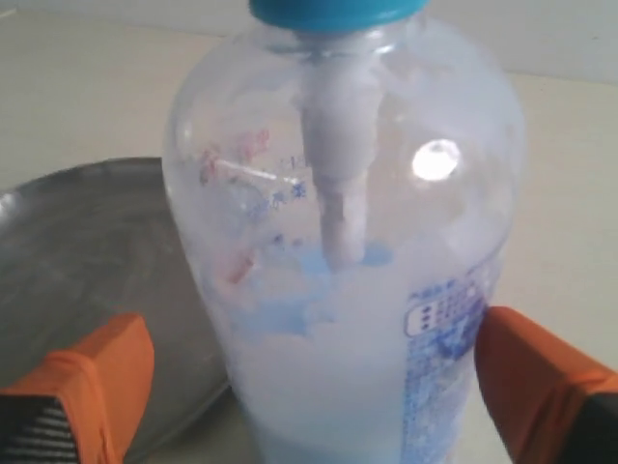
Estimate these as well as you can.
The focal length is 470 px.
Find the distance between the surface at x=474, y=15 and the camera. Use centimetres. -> 47.2 centimetres
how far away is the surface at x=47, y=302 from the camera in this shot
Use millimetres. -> 306 millimetres
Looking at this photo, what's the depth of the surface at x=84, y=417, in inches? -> 3.2 inches
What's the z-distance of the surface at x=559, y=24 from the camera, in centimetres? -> 44.4 centimetres
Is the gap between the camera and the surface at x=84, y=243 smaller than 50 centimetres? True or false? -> true
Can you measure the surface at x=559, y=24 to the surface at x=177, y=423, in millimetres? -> 495 millimetres
